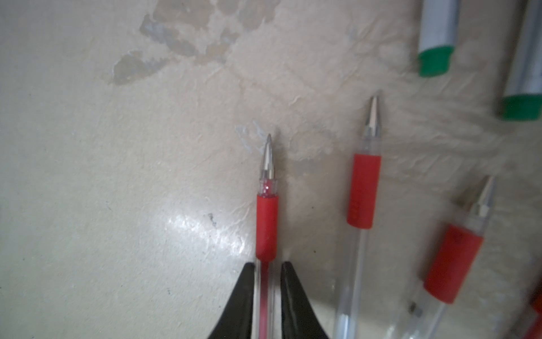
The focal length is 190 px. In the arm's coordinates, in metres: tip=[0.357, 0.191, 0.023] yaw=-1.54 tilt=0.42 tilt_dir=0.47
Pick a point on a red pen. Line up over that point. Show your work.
Red pen: at (268, 198)
Where the gripper would land: (266, 273)
Offset right in the picture ≈ 0.002 m
Offset up in the picture ≈ 0.037 m
Picture right, in the arm's axes = (cos(yaw), sin(yaw)) = (cos(-1.54), sin(-1.54)) = (0.031, -1.000)
Picture up, in the arm's axes = (-sin(yaw), cos(yaw)) = (1.000, 0.031)
Move = offset right × picture right + offset up × picture up = 0.002 × (0.031, -1.000) + 0.037 × (1.000, 0.031) = (0.037, -0.001) m
Target = tip + move = (0.357, 0.191) + (0.037, -0.001) = (0.394, 0.190) m
Length of the move = √(0.037² + (-0.001)²) = 0.037 m
Lined up to begin with (within 0.02 m)? 0.037 ≥ 0.02, so no
